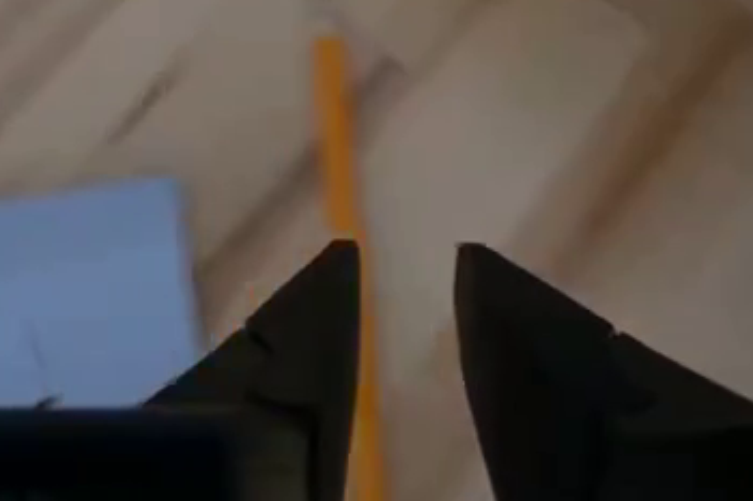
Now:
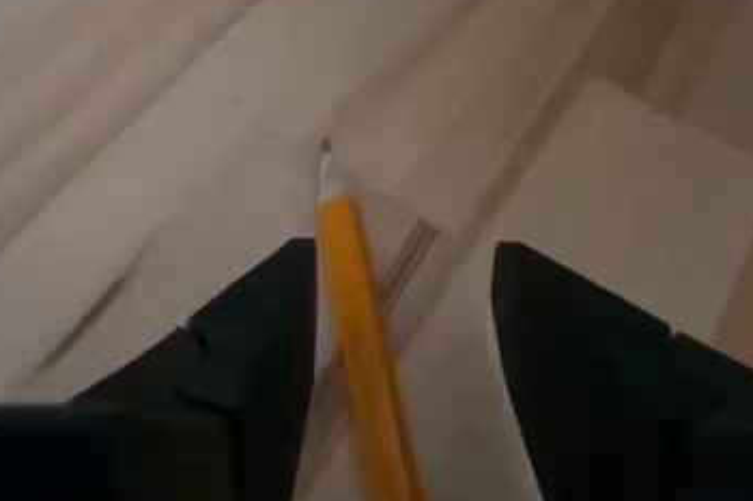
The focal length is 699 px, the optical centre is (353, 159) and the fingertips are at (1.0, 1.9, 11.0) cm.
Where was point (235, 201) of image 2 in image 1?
[251, 29]
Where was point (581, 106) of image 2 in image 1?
out of view
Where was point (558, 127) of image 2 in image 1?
out of view
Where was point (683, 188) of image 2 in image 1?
[580, 48]
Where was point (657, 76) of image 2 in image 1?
out of view
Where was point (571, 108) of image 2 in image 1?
out of view
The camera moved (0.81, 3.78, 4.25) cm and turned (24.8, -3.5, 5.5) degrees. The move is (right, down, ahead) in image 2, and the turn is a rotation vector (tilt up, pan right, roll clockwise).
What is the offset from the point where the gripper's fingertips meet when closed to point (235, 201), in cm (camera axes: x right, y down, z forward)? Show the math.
Match in image 1: (251, 29)
Lens distortion: small
With the camera's turn undone = (251, 29) rotated by (-24.8, 3.5, -5.5) degrees = (296, 345)
Disparity in y = 345 - 201 = 144 px
Pixels from centre = 345 - 159 = 186 px
Depth = (focal length × move down - pixels from centre × move ahead) / disparity = (699 × 3.78 - 186 × 4.25) / 144 = (2642.22 - 790.5) / 144 = 1851.72 / 144 = 12.9 cm
Right of the camera = (x - centre x) × depth / focal length = (235 - 353) × 12.9 / 699 = -2.2 cm
Down from the camera = (y - centre y) × depth / focal length = (201 - 159) × 12.9 / 699 = 0.8 cm
Offset = (right, down, depth) - fingertips = (-2.2, 0.8, 12.9) - (1.0, 1.9, 11.0) = (-3.2, -1.1, 1.9) cm
Between the fingers? no
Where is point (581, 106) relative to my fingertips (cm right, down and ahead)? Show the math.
Match in image 1: out of view, so can't triangulate
Depth ≈ 14.4 cm
Right of the camera = (x - centre x) × depth / focal length = (581 - 353) × 14.4 / 699 = 4.7 cm
Down from the camera = (y - centre y) × depth / focal length = (106 - 159) × 14.4 / 699 = -1.1 cm
Offset = (right, down, depth) - fingertips = (4.7, -1.1, 14.4) - (1.0, 1.9, 11.0) = (3.7, -3.0, 3.4) cm
Between the fingers? no
